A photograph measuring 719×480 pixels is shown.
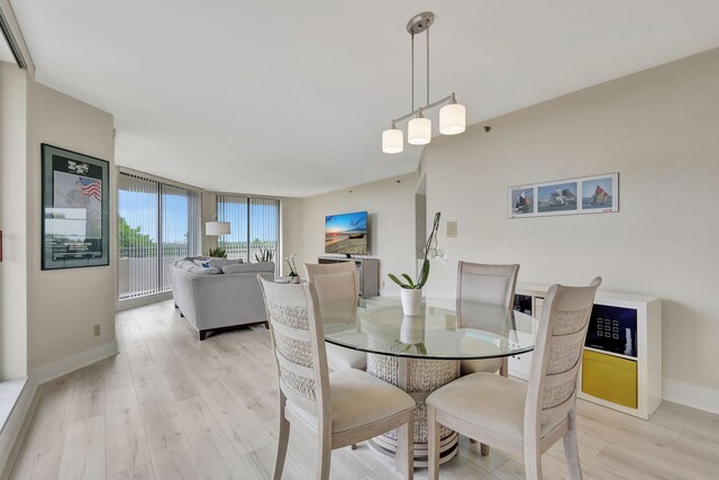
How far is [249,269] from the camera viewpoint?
13.5ft

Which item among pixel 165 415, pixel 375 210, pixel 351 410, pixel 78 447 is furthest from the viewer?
pixel 375 210

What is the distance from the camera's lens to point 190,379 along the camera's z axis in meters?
2.68

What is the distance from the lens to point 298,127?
351 cm

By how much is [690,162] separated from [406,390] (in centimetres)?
256

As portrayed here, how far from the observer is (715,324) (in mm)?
2145

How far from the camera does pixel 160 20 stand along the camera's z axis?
179cm

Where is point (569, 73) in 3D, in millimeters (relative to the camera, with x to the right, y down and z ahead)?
(1601, -1271, 2408)

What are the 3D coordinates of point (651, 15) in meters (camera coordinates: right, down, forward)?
(1.66, -1.28, 1.79)

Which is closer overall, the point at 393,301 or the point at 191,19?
the point at 191,19

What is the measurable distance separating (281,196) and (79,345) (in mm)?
6438

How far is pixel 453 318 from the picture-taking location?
6.46ft

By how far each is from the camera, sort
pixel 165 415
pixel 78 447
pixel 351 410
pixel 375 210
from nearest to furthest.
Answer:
1. pixel 351 410
2. pixel 78 447
3. pixel 165 415
4. pixel 375 210

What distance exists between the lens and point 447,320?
1.92 meters

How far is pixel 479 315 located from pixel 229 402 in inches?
73.3

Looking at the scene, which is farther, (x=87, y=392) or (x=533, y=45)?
(x=87, y=392)

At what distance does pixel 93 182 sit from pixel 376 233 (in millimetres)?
4706

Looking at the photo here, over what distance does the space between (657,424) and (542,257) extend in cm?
140

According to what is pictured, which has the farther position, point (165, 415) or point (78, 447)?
point (165, 415)

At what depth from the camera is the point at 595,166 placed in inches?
104

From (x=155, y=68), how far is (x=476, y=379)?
2.92m

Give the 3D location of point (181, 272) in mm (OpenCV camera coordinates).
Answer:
(-2359, 432, 4176)

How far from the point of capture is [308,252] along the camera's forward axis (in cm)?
900
